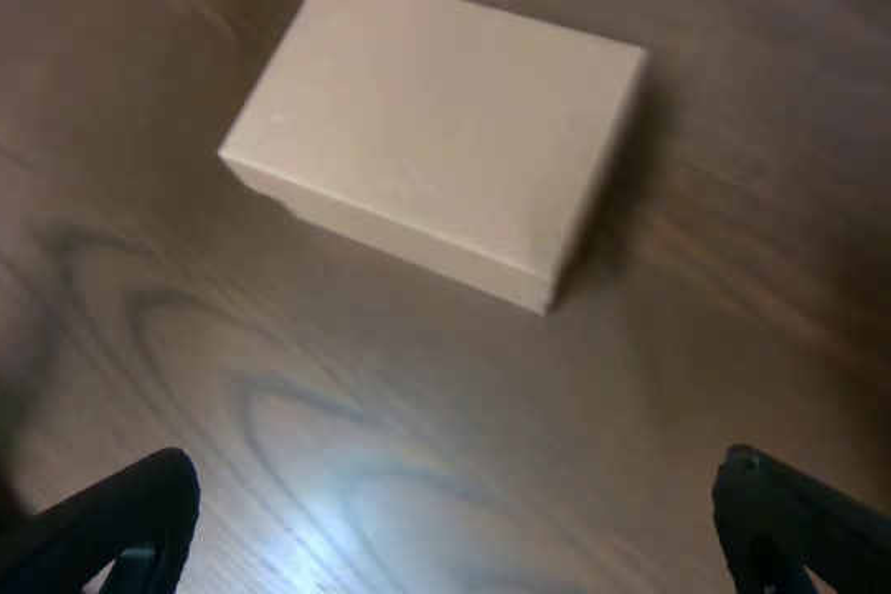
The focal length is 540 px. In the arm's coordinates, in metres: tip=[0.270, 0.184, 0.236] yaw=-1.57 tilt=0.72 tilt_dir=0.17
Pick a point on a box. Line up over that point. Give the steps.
Box: pixel (428, 129)
Going straight down, the gripper lands at: (509, 463)
Offset right in the picture ~ -0.034 m
Offset up in the picture ~ 0.165 m
Picture right, in the arm's axes = (cos(yaw), sin(yaw)) = (cos(-1.57), sin(-1.57)) = (0.001, -1.000)
Picture up, in the arm's axes = (-sin(yaw), cos(yaw)) = (1.000, 0.001)
Move = offset right * picture right + offset up * picture up = -0.034 * (0.001, -1.000) + 0.165 * (1.000, 0.001) = (0.165, 0.034) m
Target = tip + move = (0.270, 0.184) + (0.165, 0.034) = (0.435, 0.218) m
Distance to move = sqrt(0.165**2 + 0.034**2) = 0.168 m
Already lined up (within 0.02 m)? 0.168 >= 0.02, so no
